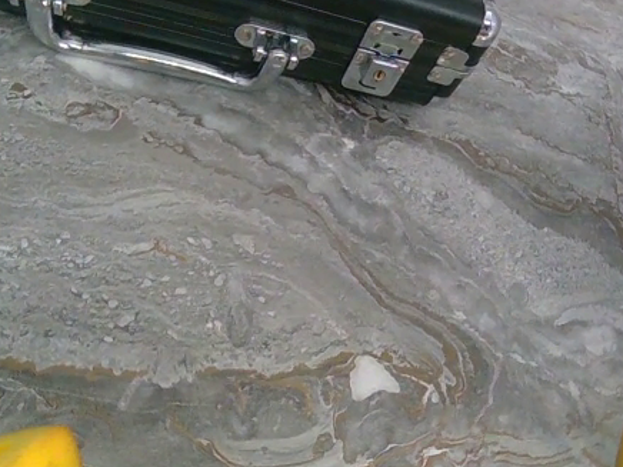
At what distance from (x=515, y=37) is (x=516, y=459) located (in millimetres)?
289

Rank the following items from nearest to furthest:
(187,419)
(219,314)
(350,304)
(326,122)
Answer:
(187,419)
(219,314)
(350,304)
(326,122)

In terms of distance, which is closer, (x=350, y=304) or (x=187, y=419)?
(x=187, y=419)

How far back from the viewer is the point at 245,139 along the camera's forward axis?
262mm

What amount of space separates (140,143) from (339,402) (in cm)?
13.5

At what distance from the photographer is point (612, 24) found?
453mm

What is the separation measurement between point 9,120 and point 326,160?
13.5 centimetres

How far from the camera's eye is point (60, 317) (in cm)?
19.6

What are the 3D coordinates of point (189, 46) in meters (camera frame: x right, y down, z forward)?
(-0.055, -0.084, 0.255)

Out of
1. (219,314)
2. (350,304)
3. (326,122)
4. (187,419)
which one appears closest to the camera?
(187,419)

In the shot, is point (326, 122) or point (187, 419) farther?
point (326, 122)

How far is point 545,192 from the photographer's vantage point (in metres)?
0.32

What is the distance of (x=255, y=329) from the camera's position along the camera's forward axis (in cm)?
21.8

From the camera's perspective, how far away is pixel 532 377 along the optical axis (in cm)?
25.0

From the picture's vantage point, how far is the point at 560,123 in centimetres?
35.7

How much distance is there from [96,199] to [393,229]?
0.13 m

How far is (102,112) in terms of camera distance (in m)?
0.24

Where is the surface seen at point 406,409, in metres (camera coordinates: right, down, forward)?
(0.038, 0.071, 0.222)

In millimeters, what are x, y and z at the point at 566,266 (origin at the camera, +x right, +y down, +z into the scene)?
(137, 18, 294)

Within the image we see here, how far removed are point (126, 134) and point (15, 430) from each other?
0.12 m

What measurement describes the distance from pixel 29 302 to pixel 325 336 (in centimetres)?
10.8

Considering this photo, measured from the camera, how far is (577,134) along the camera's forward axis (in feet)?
1.17

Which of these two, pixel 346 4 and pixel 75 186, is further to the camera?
pixel 346 4
